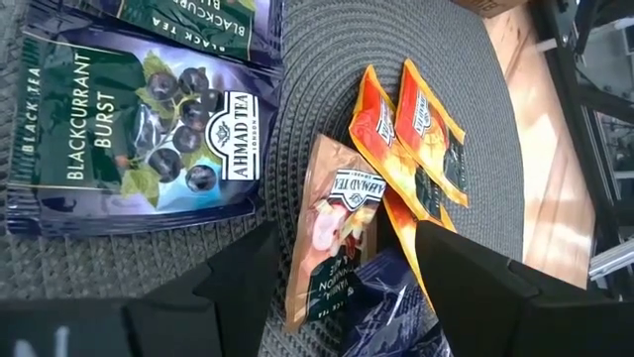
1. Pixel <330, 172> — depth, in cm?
Roughly 12.1cm.
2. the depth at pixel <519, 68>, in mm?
That's 328mm.
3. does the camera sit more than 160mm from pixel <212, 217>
no
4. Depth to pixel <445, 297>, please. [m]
It's roughly 0.087m from the lens.
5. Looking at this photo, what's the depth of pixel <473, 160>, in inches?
It's roughly 9.6in from the lens.
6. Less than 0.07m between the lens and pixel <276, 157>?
no
